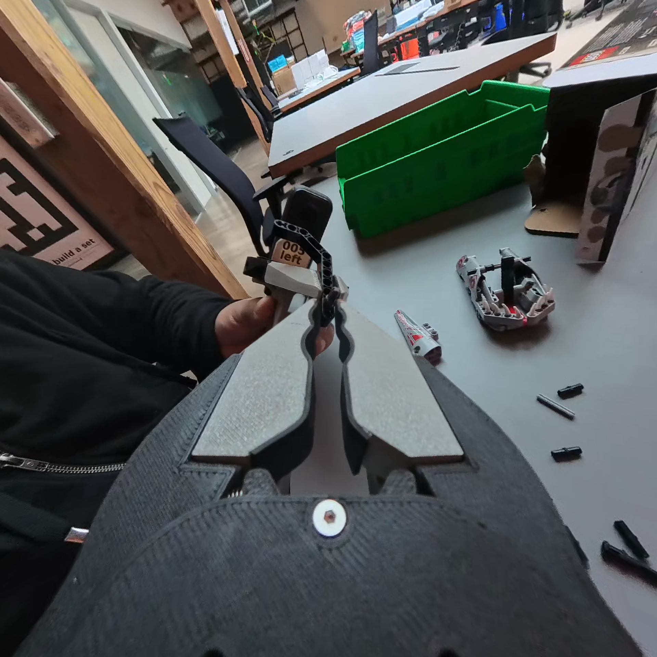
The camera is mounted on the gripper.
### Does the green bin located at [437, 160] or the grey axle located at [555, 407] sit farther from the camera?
the green bin

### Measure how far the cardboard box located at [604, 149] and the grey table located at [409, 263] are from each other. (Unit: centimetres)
about 20.5 centimetres

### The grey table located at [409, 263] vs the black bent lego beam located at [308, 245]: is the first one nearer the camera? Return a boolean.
false

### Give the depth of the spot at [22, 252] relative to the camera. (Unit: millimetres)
about 567 millimetres

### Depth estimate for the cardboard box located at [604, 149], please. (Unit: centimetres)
about 21.7 centimetres

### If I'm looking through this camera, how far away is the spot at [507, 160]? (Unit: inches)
about 15.3 inches

